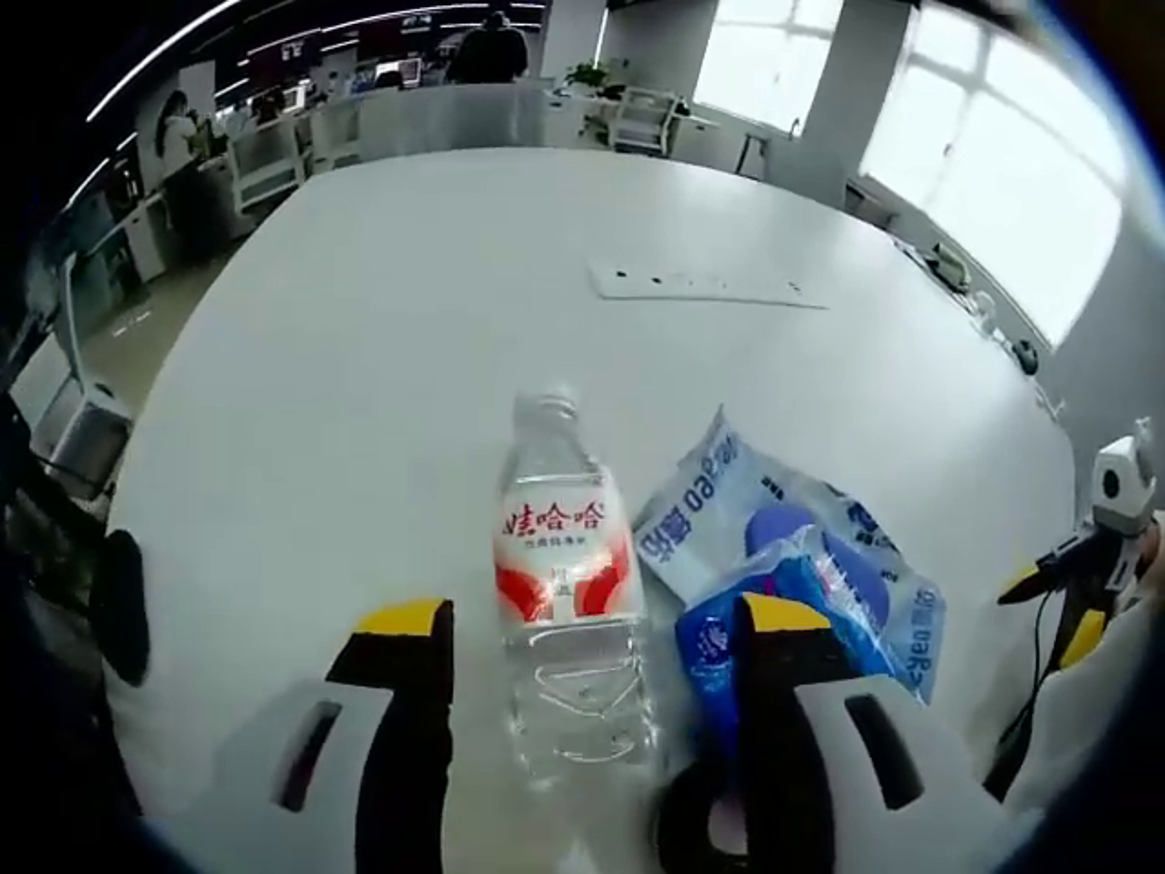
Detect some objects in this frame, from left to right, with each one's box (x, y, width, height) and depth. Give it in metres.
1. clear plastic water bottle: [493, 391, 162, 390], 0.112 m
2. white power strip: [590, 262, 238, 48], 0.320 m
3. white chair: [608, 87, 71, 70], 2.248 m
4. blue plastic package: [635, 410, 310, 291], 0.186 m
5. blue plastic package: [675, 524, 235, 235], 0.134 m
6. white chair: [763, 137, 83, 74], 1.028 m

